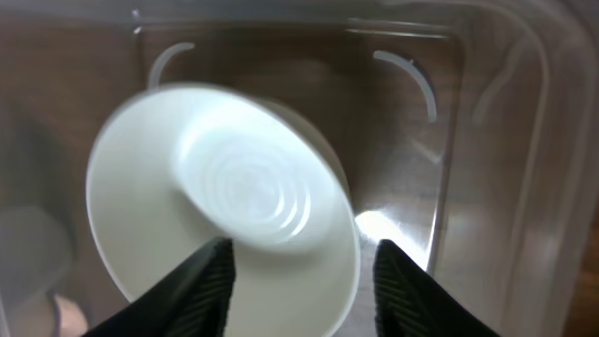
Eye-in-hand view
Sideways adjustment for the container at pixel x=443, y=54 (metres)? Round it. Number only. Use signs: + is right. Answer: +0.06
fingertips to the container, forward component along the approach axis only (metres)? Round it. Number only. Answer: 0.08
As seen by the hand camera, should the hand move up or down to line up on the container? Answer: up
